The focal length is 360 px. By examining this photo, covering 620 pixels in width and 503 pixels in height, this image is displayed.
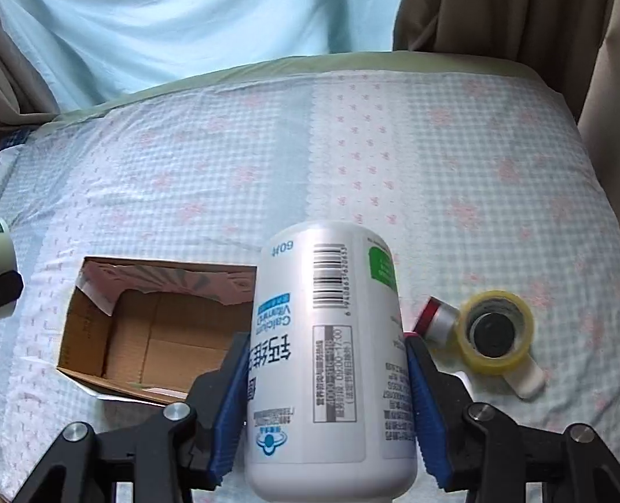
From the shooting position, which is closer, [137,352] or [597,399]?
[597,399]

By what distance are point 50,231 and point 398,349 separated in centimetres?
80.2

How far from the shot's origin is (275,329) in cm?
9.1

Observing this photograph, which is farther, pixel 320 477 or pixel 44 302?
pixel 44 302

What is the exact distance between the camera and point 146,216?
0.581m

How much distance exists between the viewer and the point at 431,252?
1.496ft

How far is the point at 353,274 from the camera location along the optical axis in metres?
0.097

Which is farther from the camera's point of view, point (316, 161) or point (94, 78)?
point (94, 78)

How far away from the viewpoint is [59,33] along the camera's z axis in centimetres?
78.2

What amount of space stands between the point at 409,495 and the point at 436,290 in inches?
10.15

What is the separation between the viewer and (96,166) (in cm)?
68.5

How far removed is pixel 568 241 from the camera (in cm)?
41.5

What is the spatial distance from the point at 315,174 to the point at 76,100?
114.2 cm

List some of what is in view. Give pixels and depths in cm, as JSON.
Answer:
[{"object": "box", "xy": [151, 332], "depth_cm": 47.7}, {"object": "white calcium bottle", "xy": [331, 361], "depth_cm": 8.3}, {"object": "tape", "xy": [496, 332], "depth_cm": 35.5}]

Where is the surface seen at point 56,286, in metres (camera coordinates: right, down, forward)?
(-0.490, 0.066, 0.554)

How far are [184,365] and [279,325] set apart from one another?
41.4 centimetres

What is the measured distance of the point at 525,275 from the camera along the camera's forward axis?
16.15 inches

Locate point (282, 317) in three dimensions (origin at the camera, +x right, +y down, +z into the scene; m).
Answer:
(-0.007, 0.017, 0.092)
